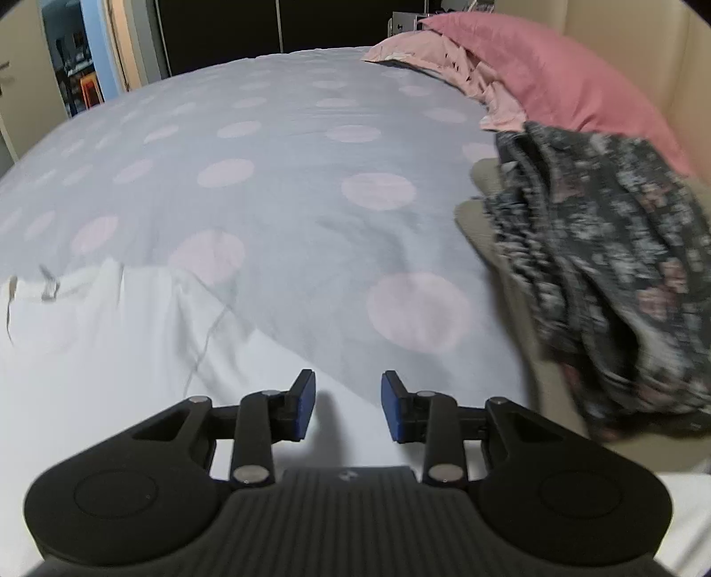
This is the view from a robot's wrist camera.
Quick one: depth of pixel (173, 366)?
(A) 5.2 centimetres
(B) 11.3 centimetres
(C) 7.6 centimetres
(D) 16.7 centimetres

(D) 16.7 centimetres

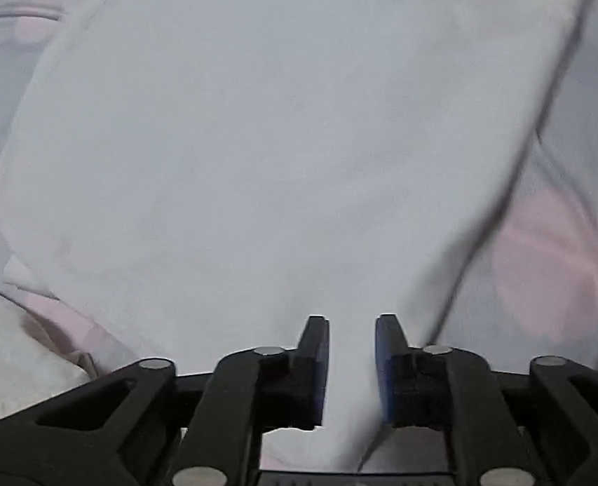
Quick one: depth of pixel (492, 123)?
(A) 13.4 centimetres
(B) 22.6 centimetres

(B) 22.6 centimetres

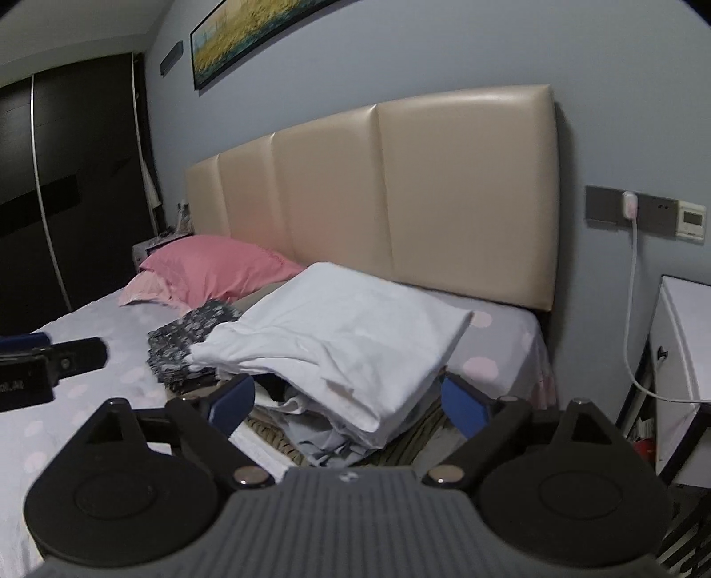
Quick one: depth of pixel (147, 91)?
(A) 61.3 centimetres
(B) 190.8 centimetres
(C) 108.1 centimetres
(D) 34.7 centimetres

(B) 190.8 centimetres

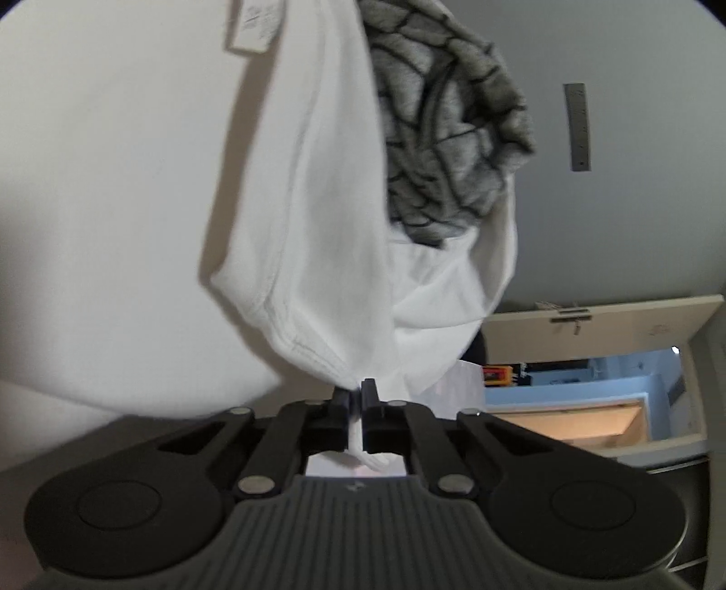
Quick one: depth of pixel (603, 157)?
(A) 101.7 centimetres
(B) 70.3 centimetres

(A) 101.7 centimetres

